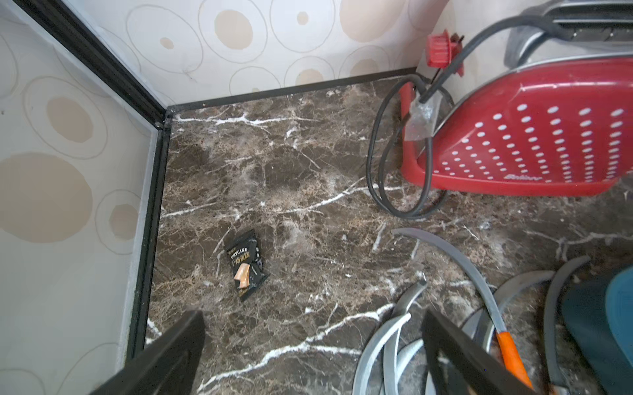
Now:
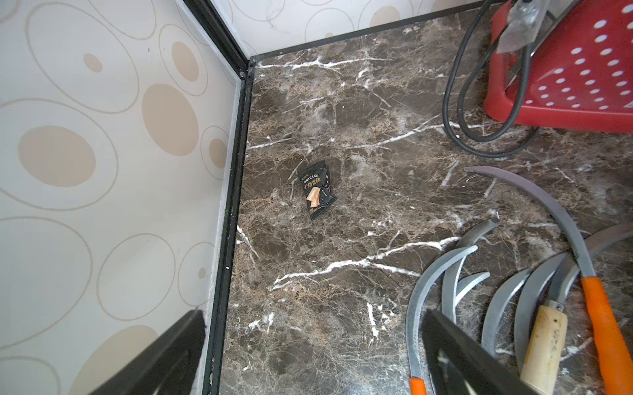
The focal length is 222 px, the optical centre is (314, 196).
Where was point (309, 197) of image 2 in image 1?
[237, 276]
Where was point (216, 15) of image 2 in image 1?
[118, 65]
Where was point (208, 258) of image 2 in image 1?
[108, 365]
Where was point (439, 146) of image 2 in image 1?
[367, 209]
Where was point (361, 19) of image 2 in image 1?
[286, 78]
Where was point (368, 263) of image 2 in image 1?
[307, 346]
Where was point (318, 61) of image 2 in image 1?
[245, 118]
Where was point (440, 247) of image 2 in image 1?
[378, 317]
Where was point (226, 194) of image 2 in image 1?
[137, 270]
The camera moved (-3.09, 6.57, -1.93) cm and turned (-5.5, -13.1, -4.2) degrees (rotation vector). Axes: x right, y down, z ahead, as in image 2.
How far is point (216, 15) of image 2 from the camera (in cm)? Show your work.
Match in image 1: (118, 65)
Lens distortion: small, but non-square pixels can throw off triangulation
Depth ~ 43.0 cm
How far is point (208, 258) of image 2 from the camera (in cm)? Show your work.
Match in image 1: (108, 365)
Lens distortion: small, but non-square pixels can throw off triangulation
Depth ~ 42.3 cm
